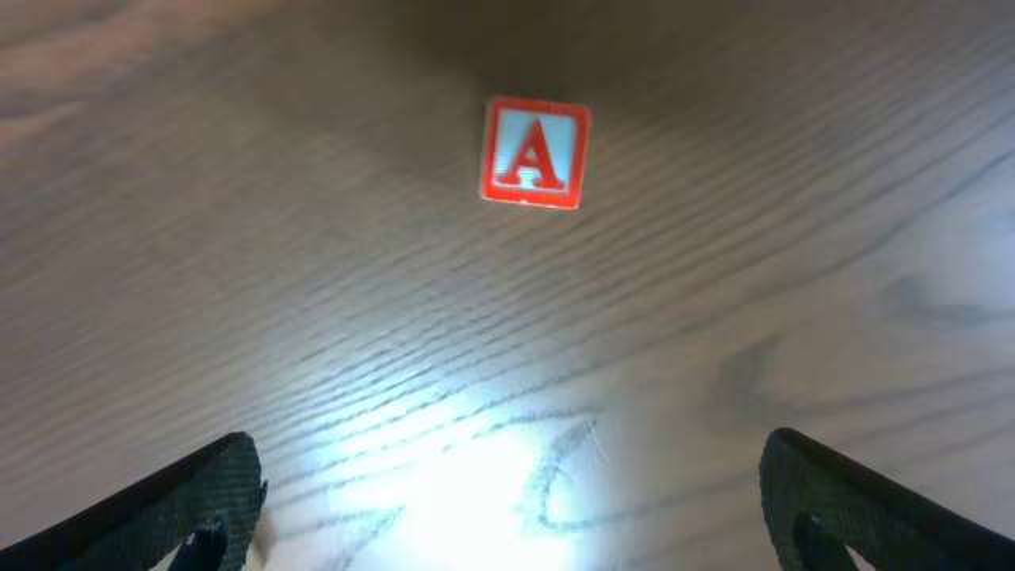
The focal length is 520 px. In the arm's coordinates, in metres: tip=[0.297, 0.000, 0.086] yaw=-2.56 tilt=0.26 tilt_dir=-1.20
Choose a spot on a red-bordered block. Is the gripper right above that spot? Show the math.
Red-bordered block: pixel (536, 129)
Spot straight below the gripper: (489, 332)
Error right in the picture ≈ 0.013 m
Error up in the picture ≈ 0.069 m
Picture right, in the arm's axes = (cos(yaw), sin(yaw)) = (cos(-2.56), sin(-2.56)) = (-0.836, -0.549)
Picture up, in the arm's axes = (-sin(yaw), cos(yaw)) = (0.549, -0.836)
Move = error right × picture right + error up × picture up = 0.013 × (-0.836, -0.549) + 0.069 × (0.549, -0.836) = (0.027, -0.065) m
Goal = tip + move = (0.297, 0.000) + (0.027, -0.065) = (0.324, -0.065) m
Length of the move = √(0.027² + (-0.065)²) = 0.070 m
Lined up (within 0.02 m)? 0.070 ≥ 0.02, so no
